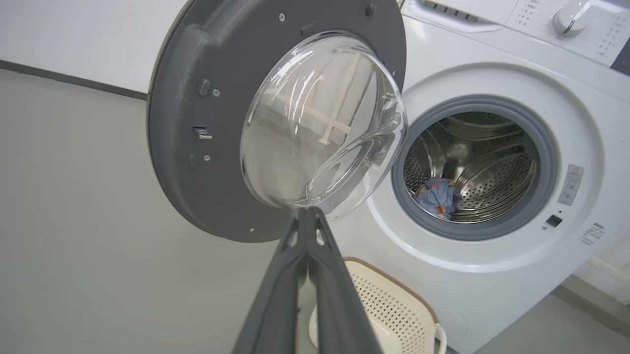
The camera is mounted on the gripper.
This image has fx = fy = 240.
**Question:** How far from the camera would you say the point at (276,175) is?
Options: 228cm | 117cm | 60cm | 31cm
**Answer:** 31cm

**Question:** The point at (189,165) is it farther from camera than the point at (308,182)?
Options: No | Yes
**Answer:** No

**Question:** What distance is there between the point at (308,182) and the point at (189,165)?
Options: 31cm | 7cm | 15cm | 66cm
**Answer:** 15cm

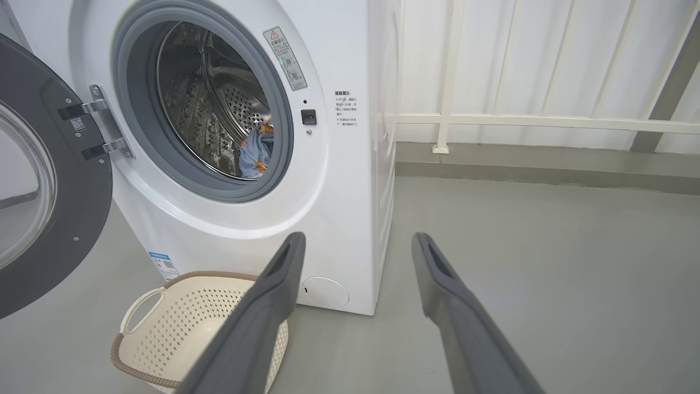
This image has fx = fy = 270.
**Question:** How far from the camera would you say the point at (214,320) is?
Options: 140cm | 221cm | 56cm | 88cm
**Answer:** 56cm

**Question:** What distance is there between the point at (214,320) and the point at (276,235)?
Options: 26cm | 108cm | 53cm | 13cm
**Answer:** 26cm

